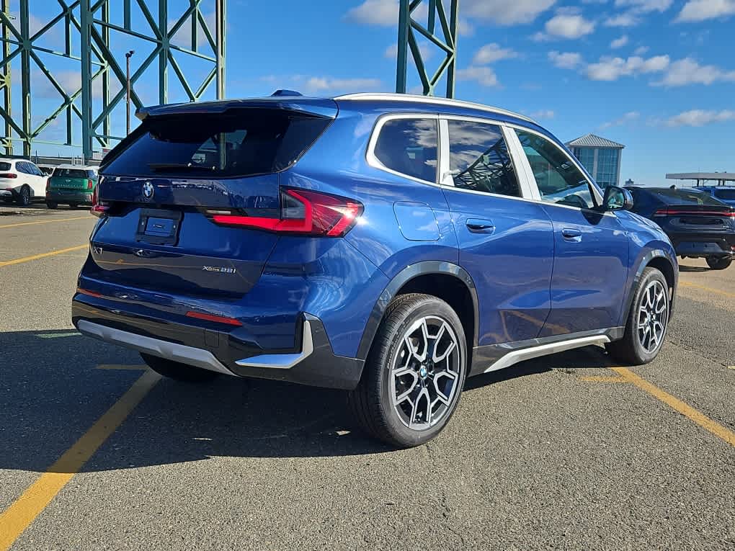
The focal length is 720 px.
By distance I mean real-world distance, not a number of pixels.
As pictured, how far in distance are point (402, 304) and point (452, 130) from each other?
1104 millimetres

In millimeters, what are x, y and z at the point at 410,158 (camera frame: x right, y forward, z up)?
(220, 3686, 600)

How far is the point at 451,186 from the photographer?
383cm

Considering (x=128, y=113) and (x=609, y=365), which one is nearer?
(x=609, y=365)

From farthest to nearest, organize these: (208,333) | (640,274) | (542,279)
1. (640,274)
2. (542,279)
3. (208,333)

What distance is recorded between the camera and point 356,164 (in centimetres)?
339

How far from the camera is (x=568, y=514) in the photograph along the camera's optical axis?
9.70 ft

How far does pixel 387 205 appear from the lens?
342 centimetres

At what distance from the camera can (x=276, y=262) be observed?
3.15 metres

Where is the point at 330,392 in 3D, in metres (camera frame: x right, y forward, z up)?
(-0.23, 4.53, -0.74)

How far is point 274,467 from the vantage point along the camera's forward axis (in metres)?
3.35

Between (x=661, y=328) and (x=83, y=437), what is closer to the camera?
(x=83, y=437)

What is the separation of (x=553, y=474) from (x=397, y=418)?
2.57ft

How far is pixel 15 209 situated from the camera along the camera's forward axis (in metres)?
23.5

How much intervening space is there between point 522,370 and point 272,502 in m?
2.79

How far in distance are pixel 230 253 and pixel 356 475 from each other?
3.82ft

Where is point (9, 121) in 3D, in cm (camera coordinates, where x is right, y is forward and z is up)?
(-2530, 5069, 1091)

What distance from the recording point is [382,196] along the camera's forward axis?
3414mm

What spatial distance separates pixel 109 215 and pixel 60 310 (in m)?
3.49

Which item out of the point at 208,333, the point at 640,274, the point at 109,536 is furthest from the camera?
the point at 640,274

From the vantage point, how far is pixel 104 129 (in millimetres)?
48031

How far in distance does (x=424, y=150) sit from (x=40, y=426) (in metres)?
2.48

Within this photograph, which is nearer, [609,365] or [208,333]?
[208,333]
